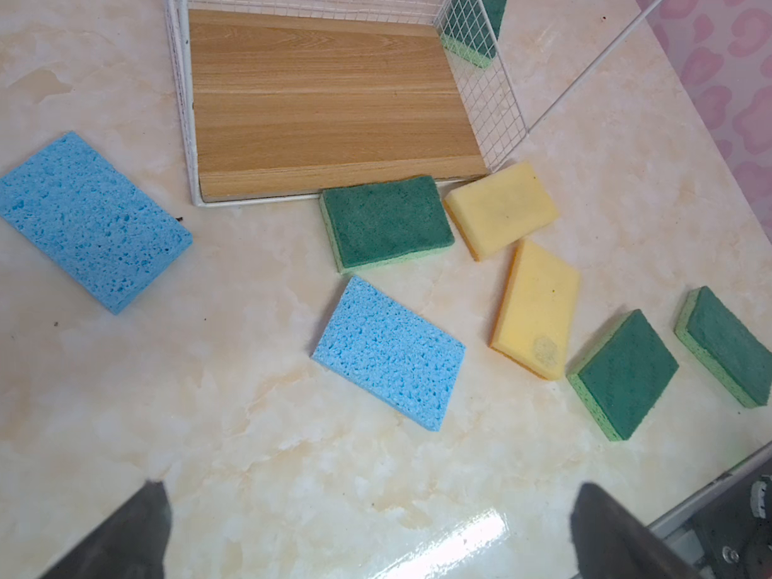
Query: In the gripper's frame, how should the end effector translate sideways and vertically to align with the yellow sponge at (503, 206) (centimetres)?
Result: Right by 13.7 cm, down by 6.0 cm.
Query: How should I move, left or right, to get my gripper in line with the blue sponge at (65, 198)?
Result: Left.
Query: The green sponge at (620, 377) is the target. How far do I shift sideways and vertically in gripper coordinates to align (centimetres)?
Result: Right by 24.3 cm, down by 18.9 cm.
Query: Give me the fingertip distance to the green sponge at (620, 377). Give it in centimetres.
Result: 40.1 cm.
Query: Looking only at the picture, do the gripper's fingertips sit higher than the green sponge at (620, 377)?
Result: No.
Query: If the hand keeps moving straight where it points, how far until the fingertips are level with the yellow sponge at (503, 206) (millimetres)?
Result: 351 mm.
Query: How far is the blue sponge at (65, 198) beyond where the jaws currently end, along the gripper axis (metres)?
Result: 0.234 m.
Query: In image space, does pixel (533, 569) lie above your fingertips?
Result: No.
